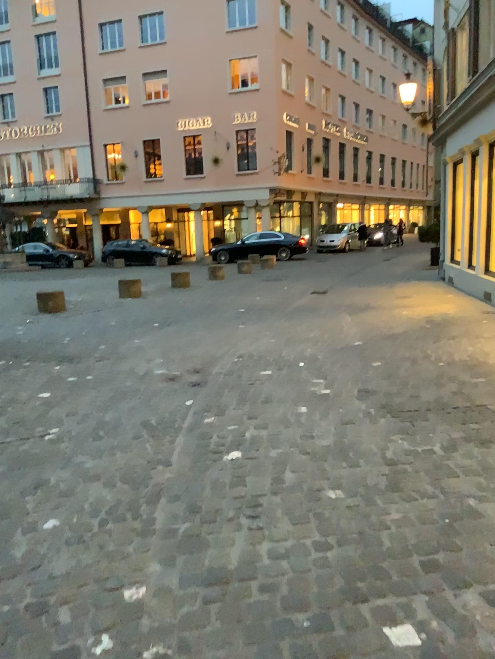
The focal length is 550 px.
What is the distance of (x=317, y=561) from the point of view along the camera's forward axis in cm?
217

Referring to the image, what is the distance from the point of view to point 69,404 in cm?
442

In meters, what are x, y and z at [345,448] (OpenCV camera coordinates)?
(0.59, 0.75, 3.27)

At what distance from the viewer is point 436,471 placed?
9.53 ft

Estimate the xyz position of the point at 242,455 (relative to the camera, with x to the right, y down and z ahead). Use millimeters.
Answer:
(-24, 794, 3248)

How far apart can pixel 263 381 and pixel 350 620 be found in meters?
3.05

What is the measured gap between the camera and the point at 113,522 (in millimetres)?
2553

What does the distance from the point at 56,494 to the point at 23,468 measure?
1.58 ft

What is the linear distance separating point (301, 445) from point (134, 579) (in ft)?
4.85

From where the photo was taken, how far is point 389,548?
2229mm

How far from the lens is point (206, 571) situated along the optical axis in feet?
7.02

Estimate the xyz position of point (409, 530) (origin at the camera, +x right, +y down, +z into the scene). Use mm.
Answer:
(704, 898, 2354)

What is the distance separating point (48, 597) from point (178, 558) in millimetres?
501

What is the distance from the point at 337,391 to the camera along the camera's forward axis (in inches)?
174

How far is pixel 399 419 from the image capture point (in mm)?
3709

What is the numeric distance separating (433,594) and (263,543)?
27.6 inches

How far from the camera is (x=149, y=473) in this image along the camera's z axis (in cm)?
307
